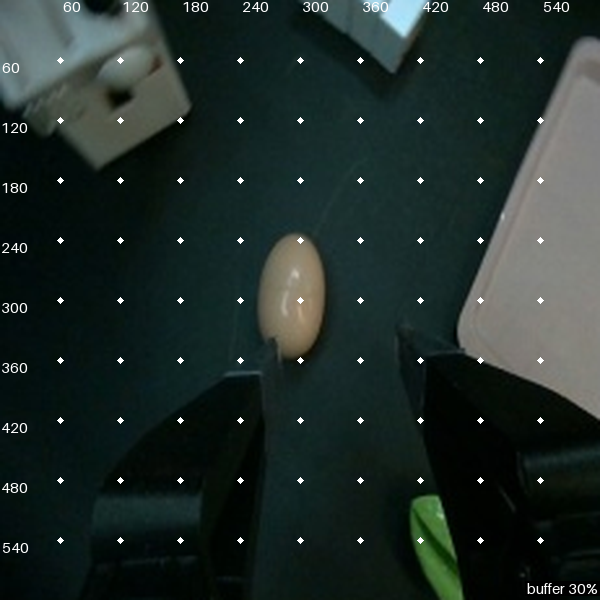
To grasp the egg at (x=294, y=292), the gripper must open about 4.2 cm.
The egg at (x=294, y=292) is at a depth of 24.4 cm.
